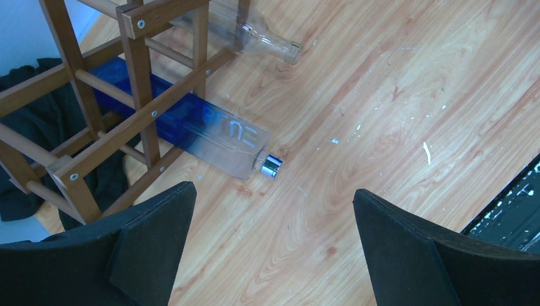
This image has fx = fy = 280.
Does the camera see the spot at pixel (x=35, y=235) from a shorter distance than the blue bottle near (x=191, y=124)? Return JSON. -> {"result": false}
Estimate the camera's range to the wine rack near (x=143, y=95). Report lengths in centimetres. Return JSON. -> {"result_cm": 29.7}
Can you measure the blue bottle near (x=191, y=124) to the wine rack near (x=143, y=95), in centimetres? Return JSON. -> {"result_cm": 7.9}
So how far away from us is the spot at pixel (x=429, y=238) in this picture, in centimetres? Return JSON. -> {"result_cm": 7.8}
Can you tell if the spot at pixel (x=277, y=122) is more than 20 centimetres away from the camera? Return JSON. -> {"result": true}
